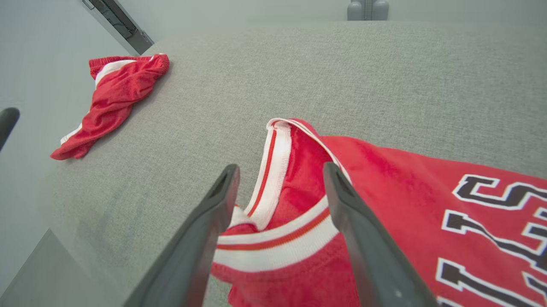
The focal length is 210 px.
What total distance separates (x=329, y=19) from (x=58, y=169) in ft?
2.460

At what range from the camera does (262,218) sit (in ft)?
0.591

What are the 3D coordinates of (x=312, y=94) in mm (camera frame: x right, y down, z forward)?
(47, -69, 250)

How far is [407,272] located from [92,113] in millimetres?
424

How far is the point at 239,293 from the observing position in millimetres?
159

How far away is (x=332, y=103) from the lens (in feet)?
0.772

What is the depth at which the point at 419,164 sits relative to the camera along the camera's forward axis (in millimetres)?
165

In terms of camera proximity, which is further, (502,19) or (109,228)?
(502,19)

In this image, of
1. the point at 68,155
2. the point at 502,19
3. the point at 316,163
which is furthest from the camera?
the point at 502,19

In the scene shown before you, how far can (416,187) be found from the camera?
0.155 meters

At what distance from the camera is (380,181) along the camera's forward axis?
0.167 metres

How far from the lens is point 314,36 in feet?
1.040

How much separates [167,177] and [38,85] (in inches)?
28.79

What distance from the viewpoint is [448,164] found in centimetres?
16.4

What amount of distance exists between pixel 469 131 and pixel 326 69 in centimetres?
16.1

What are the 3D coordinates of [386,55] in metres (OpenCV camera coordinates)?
(0.137, -0.117, 0.251)

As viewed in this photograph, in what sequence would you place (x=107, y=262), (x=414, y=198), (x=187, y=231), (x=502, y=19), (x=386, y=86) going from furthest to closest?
1. (x=502, y=19)
2. (x=107, y=262)
3. (x=386, y=86)
4. (x=414, y=198)
5. (x=187, y=231)

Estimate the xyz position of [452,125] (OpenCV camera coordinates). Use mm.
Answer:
(162, -25, 185)

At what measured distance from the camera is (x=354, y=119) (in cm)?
21.7

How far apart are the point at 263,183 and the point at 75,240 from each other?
300 millimetres

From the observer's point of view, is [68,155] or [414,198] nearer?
[414,198]

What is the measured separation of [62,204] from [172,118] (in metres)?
0.234

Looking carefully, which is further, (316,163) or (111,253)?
(111,253)
